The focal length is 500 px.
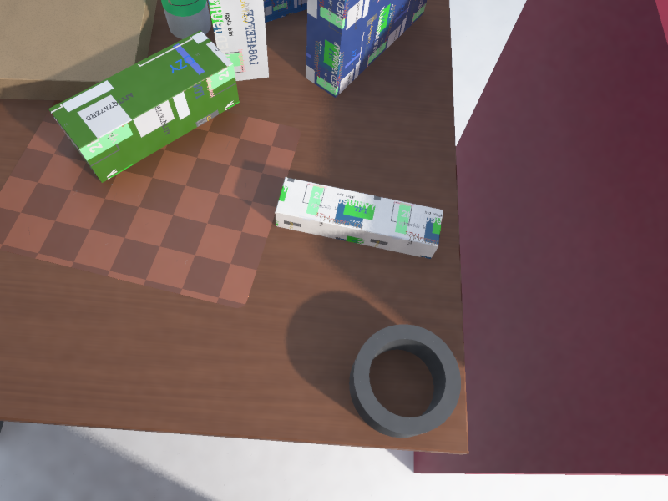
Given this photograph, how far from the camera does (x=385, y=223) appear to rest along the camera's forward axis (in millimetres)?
570

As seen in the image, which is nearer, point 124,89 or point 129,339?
point 129,339

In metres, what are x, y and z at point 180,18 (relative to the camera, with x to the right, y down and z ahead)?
(-0.208, -0.315, 0.679)

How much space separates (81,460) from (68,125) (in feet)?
3.573

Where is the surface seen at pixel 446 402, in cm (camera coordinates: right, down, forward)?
(10.9, 14.7, 48.3)

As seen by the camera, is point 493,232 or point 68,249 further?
point 493,232

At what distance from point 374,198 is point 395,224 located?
0.132 feet

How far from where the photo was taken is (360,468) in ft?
4.426

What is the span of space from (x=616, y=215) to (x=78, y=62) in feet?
2.178

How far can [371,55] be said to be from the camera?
69.7cm

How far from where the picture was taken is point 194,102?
612 mm

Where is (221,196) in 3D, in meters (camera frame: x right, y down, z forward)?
(-0.138, -0.066, 0.612)

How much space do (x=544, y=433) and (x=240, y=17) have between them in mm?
641

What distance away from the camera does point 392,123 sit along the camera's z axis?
675 mm

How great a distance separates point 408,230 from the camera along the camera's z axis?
0.568 meters

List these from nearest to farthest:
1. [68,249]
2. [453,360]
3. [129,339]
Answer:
[453,360] < [129,339] < [68,249]

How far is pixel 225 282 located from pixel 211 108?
0.769ft

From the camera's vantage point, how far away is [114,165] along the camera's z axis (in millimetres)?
601

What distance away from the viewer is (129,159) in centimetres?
61.0

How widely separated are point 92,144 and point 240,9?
0.230 metres

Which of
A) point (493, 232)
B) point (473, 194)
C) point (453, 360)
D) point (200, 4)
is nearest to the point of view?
point (453, 360)

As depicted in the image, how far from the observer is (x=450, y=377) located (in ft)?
1.617
